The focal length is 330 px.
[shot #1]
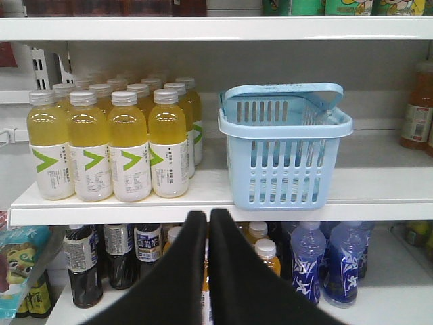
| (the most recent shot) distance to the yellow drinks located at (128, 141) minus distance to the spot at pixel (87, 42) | -26.6 cm |
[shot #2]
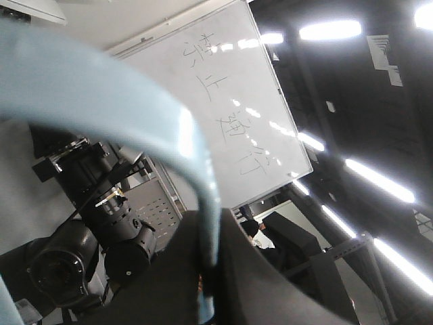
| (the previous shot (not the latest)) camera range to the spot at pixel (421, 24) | 46.1 cm |
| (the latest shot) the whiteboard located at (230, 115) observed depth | 205.3 cm |
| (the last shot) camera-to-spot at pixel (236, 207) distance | 218.8 cm |
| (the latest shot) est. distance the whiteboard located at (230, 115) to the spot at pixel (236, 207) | 61.0 cm |
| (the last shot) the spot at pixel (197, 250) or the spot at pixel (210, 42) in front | The spot at pixel (197, 250) |
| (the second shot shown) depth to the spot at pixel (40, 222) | 193.2 cm |
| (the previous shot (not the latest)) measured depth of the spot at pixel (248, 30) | 46.4 cm |
